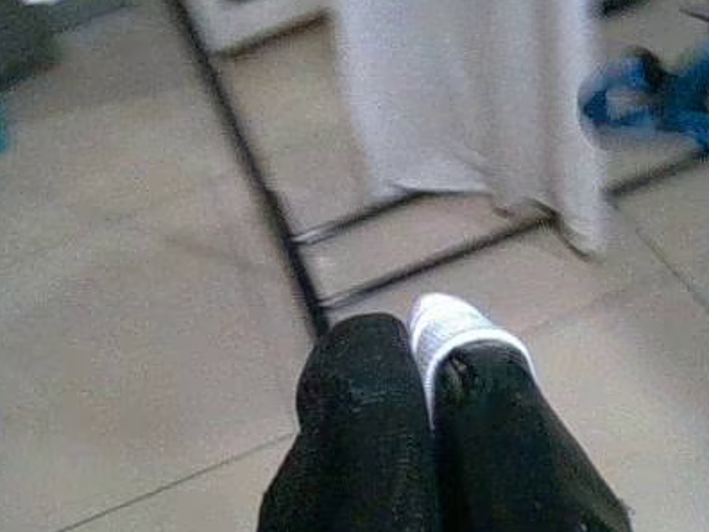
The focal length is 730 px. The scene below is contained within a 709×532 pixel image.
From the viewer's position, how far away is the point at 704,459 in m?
0.848

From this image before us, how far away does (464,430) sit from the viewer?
0.071 meters

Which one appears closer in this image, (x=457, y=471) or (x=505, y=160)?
(x=457, y=471)

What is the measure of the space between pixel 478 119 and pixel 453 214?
0.618ft

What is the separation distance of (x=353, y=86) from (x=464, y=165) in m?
0.203

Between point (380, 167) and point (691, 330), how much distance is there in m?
0.484

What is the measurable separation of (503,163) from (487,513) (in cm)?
96.7

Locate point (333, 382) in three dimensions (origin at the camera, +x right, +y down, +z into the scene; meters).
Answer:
(-0.002, 0.012, 0.073)

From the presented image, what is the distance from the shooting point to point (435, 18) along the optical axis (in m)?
0.896

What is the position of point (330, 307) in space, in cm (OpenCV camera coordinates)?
(-3.5, 6.1, 105.7)

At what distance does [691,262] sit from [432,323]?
1013 mm

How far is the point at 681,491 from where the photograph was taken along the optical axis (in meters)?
0.833

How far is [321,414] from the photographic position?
69mm

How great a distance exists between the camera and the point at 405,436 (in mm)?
67

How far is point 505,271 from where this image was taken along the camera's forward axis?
3.435 ft

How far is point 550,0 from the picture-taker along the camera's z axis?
2.546ft

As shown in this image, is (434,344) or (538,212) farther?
(538,212)

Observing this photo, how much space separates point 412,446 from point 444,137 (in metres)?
0.996

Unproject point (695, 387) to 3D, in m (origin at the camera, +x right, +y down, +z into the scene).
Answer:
(0.421, 0.151, 0.896)

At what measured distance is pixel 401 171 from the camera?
110.2cm
